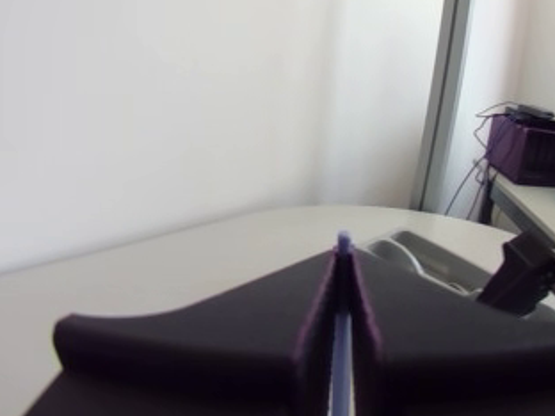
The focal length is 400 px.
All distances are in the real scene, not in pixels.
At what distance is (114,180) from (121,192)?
1.11 inches

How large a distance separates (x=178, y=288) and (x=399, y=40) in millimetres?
894

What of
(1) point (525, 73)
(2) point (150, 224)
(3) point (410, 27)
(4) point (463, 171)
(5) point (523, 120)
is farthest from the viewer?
(1) point (525, 73)

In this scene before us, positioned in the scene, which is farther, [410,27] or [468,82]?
[468,82]

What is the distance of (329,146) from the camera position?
1020 millimetres

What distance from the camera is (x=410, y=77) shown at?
113.9 cm

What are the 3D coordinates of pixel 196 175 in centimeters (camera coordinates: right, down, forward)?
(-16.3, -6.3, 79.9)

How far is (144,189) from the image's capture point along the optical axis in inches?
28.91

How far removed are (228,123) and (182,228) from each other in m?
0.235

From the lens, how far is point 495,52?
1515 millimetres

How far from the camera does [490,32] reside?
1.426m

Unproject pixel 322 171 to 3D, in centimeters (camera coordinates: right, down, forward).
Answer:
(11.7, -9.4, 103.7)

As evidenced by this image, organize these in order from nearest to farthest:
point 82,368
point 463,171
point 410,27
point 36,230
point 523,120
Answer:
point 82,368, point 36,230, point 410,27, point 523,120, point 463,171

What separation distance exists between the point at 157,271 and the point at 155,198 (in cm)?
16.0

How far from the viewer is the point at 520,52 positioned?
1.711 metres

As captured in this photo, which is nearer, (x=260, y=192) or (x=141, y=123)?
(x=141, y=123)

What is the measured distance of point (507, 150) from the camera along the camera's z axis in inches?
47.19

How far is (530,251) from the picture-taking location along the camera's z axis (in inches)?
8.93

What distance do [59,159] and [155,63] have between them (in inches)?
9.26

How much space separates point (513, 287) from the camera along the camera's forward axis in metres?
0.219

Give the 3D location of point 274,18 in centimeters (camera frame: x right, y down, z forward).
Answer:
(-1.5, -38.8, 76.9)

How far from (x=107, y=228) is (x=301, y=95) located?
0.512 m

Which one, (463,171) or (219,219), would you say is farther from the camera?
(463,171)
